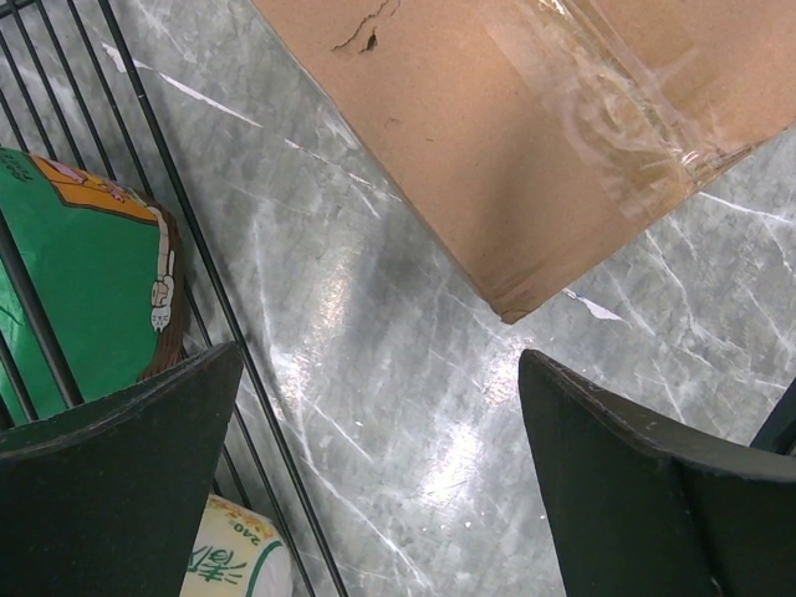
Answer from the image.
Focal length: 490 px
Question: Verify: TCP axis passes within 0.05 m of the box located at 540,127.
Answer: No

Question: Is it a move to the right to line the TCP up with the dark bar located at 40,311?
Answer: No

